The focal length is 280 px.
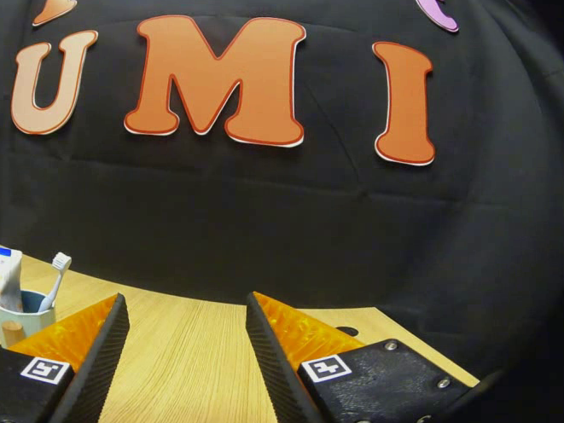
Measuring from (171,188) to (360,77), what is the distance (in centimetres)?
55.9

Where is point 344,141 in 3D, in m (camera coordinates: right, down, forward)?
(0.155, -0.177, 0.617)

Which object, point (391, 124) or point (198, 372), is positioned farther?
point (391, 124)

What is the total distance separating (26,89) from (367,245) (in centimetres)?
109.4

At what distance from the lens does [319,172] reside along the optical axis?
628 millimetres

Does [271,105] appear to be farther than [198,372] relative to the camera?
Yes

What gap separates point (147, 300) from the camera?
54.9 centimetres

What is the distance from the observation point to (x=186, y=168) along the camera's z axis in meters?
0.587

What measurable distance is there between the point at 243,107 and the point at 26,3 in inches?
38.91

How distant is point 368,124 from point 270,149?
25.6 centimetres

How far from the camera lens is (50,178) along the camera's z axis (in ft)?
1.766

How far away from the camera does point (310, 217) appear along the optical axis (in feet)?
2.137

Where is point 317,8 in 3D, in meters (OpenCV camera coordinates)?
(0.158, -0.567, 0.527)

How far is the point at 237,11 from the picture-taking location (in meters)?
0.502

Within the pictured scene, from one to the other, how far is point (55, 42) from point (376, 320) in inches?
48.99

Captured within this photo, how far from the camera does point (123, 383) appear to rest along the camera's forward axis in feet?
0.904

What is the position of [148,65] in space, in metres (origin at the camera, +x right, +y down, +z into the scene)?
(-0.292, -0.401, 0.508)

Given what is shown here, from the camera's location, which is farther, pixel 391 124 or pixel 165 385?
pixel 391 124

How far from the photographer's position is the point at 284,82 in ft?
1.843

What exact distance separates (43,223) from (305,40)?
92.2cm

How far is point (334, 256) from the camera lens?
681 mm
